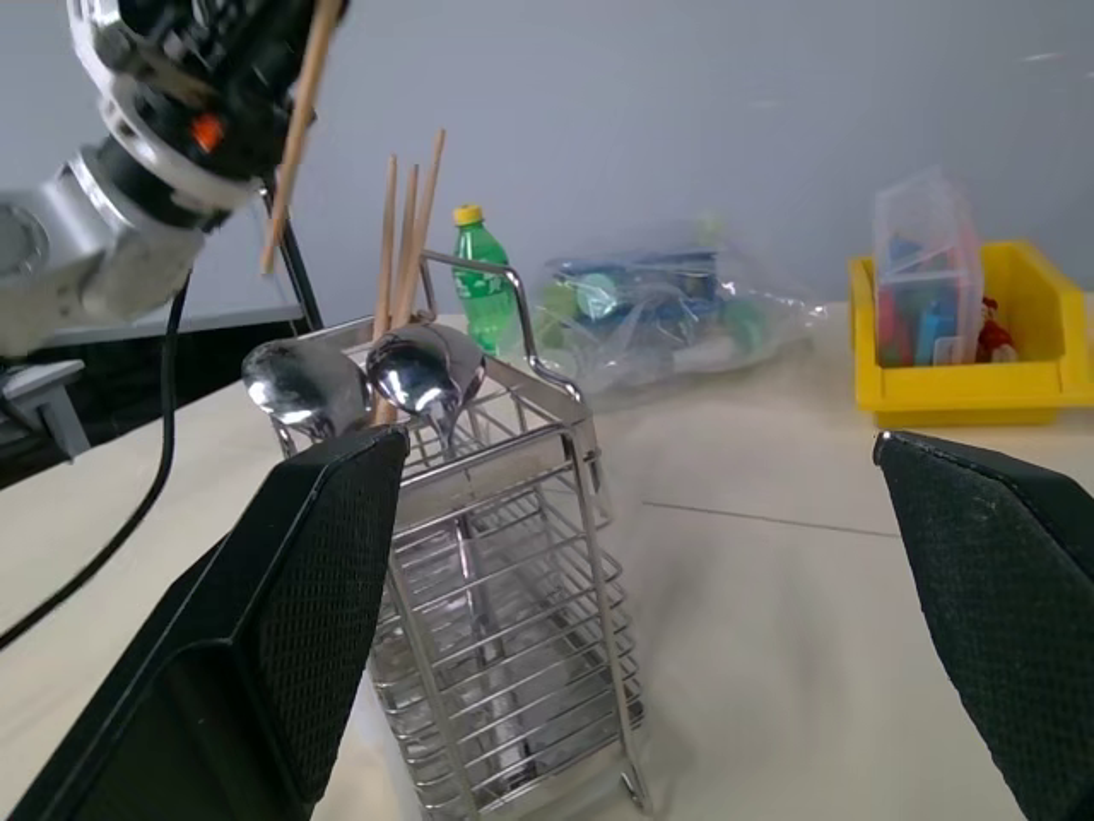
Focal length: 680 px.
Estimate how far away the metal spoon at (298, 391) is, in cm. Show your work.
Actual size ≈ 4.0 cm
Opposite edges: (248, 391), (370, 391)
Apparent size = 370 - 248 = 122 px
Distance = focal length * actual size / apparent size = 680 * 4.0 / 122 = 22.3 cm
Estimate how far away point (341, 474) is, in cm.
7.6
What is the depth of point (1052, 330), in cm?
41.5
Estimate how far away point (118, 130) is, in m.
0.251
